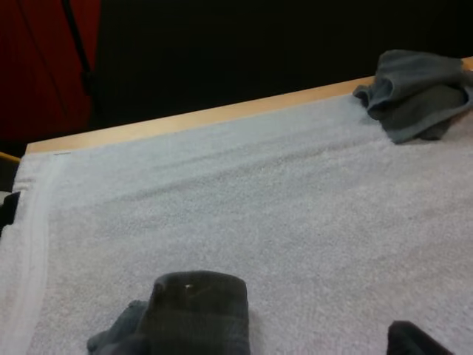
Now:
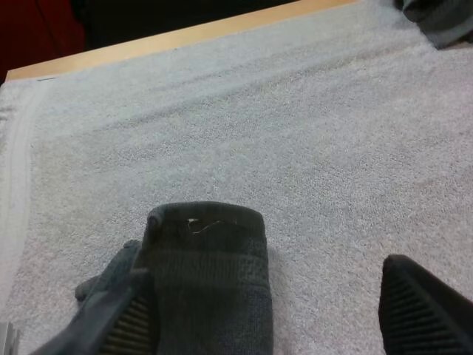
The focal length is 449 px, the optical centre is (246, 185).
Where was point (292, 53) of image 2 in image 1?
[275, 141]
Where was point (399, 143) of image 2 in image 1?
[359, 224]
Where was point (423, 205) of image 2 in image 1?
[376, 278]
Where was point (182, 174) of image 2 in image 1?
[179, 244]
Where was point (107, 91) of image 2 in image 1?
[117, 167]
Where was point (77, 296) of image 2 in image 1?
[89, 347]
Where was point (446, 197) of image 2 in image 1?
[394, 271]
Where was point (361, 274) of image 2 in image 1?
[324, 334]
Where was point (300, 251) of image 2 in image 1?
[275, 313]
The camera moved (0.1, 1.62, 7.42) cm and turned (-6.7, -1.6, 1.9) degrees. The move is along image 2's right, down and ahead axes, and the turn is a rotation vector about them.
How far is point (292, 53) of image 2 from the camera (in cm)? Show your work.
Same point in image 1: (275, 141)
Lens distortion: small
Without the rotation = (275, 141) rotated by (6.7, 1.6, -1.9) degrees = (286, 86)
Shift in y = 86 - 53 = 33 px
Pixels from centre = 86 - 185 = -99 px
Depth = (focal length · move down - pixels from centre · move ahead) / shift = (449 · 1.62 - (-99) · 7.42) / 33 = (727.38 - (-734.58)) / 33 = 1461.96 / 33 = 44.3 cm
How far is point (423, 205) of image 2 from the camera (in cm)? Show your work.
Same point in image 1: (376, 278)
Lens distortion: small
Without the rotation = (376, 278) rotated by (6.7, 1.6, -1.9) degrees = (390, 220)
Shift in x = 390 - 423 = -33 px
Pixels from centre = 390 - 246 = 144 px
Depth = (focal length · move right - pixels from centre · move ahead) / shift = (449 · 0.1 - 144 · 7.42) / (-33) = (44.9 - 1068.48) / (-33) = -1023.58 / (-33) = 31.0 cm
